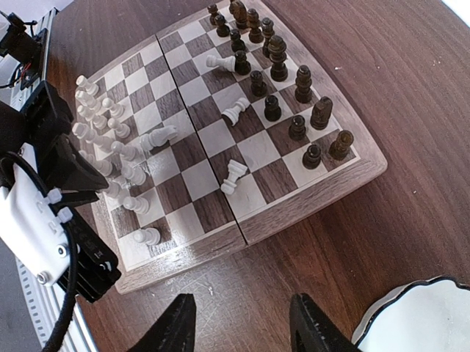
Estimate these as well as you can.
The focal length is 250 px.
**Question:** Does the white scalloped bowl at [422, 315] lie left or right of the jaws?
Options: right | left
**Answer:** right

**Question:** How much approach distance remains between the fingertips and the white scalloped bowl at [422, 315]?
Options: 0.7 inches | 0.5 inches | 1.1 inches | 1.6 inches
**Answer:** 1.1 inches

